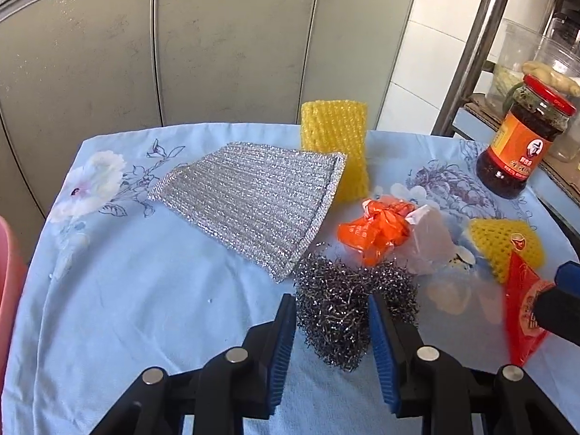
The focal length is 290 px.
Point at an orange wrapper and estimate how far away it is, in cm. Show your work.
Position in the image: (382, 227)
Edge pixels: (355, 248), (406, 202)
Apparent span = sqrt((406 - 355)^2 + (248 - 202)^2) = 69 px
Real span ≈ 4.2 cm
Distance from the camera = focal length * real span / apparent span = 290 * 4.2 / 69 = 17.7 cm
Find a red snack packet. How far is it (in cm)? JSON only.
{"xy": [524, 284], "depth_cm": 17.0}
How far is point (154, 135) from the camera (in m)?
0.222
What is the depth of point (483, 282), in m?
0.200
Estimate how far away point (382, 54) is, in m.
0.811
